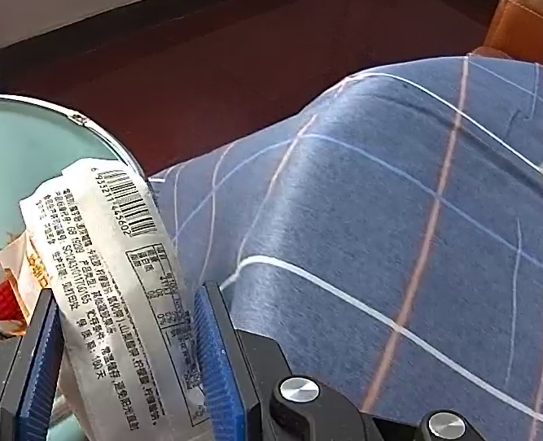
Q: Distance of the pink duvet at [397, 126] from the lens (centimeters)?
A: no pink duvet in this image
Q: Where in the image do you see the white printed wrapper, and how far from the camera (in centimeters)?
A: [122, 300], 11.1 cm
Q: Does this frame include the blue checked bench? Write 1 for yes and 0 for no.
A: 1
Q: What's the straight distance from the point at [310, 156] over to the point at [225, 388] (centimeters)?
A: 20.0 cm
Q: Give a pixel on the bin, and its distance along the optical axis in centimeters.
A: [0, 113], 26.6 cm
